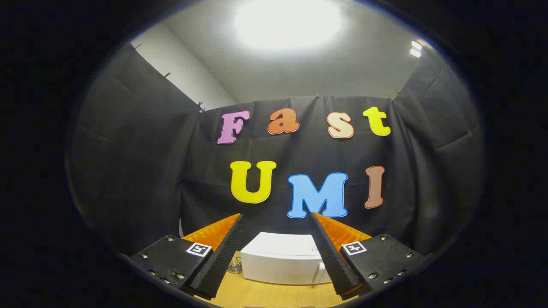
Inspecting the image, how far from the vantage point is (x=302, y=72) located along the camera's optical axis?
1764 mm

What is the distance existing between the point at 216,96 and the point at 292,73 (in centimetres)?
132.7

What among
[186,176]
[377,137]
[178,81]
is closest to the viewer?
[377,137]

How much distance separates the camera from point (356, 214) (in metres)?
0.655

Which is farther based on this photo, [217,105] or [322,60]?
[217,105]

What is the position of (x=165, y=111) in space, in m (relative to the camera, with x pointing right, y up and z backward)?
(-0.867, 0.429, -0.764)

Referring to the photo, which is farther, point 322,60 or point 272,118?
point 322,60

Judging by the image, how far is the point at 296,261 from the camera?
14.55 inches

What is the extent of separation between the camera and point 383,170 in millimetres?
687

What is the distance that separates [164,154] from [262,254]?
0.956 meters

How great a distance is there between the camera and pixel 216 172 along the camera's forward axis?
0.900 metres

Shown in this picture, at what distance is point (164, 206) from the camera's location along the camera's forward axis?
0.694m

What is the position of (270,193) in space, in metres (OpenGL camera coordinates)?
(-0.043, -0.227, -0.794)

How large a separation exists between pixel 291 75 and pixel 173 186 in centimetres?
227.7

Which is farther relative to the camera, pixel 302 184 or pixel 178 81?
pixel 178 81

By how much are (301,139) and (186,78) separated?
6.120 ft

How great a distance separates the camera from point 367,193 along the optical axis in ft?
2.206

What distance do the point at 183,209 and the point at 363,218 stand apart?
1.239 m

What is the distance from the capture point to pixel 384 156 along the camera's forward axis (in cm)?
71.0

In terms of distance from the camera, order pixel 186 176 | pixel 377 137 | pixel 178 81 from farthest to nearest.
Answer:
pixel 178 81, pixel 186 176, pixel 377 137

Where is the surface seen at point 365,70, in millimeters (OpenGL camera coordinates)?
(1377, 1603, -1408)

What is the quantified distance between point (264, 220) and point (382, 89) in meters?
2.826

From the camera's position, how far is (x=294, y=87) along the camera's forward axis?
2.122 metres
